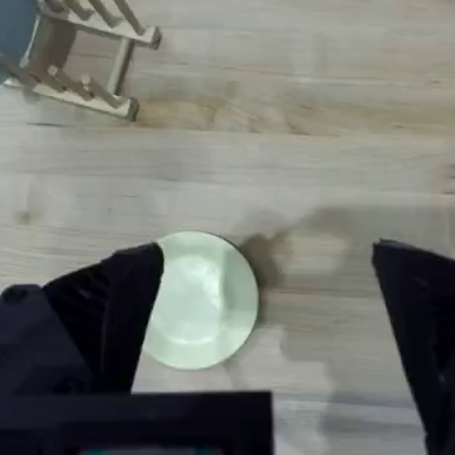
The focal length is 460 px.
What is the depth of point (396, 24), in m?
0.402
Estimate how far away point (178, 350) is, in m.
0.388
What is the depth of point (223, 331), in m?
0.387
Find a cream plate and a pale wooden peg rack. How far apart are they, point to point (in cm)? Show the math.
Cream plate: pixel (206, 302), depth ~ 39.0 cm
Pale wooden peg rack: pixel (38, 76), depth ~ 39.4 cm
Difference across the image ~ 24.1 cm
Depth difference = 39.4 - 39.0 = 0.4 cm
Total distance = sqrt(difference across the image**2 + depth difference**2) = sqrt(24.1**2 + 0.4**2) = 24.1 cm
